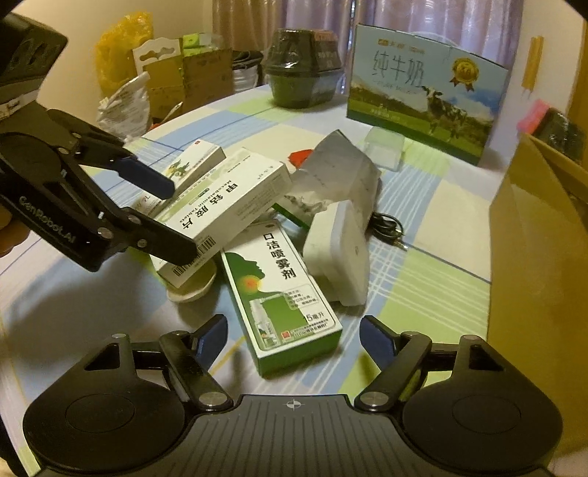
> How far away from the viewer does the green spray box seen at x=280, y=289 sit in centimetres? No need to be exact.
18 centimeters
> Work out whether the white dish seen at x=191, y=288 or the spot at x=444, y=362 is the more distant one.
the white dish seen at x=191, y=288
> Does the gap between the lens and the spot at x=472, y=270 exceed 10 centimeters?
yes
> What distance is the spot at x=393, y=27 from the camera at in centimetres? No need to be exact.
80 centimeters
> Which is farther away in this picture, the spot at x=402, y=341 or the spot at x=462, y=161?
the spot at x=462, y=161
> Depth order question: does the spot at x=506, y=181 come after the spot at x=223, y=90 going away from the camera?
no
